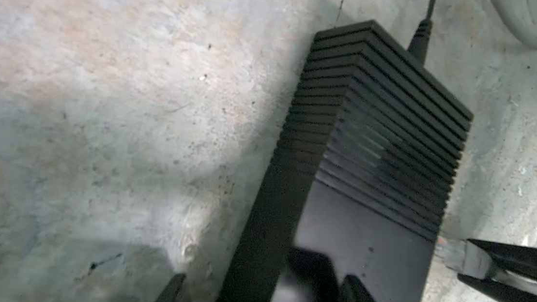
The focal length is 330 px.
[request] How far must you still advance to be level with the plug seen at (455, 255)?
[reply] Roughly 3.9 centimetres.
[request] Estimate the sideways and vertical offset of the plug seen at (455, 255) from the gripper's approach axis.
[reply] Move the gripper 8.9 centimetres to the right and 3.4 centimetres down.
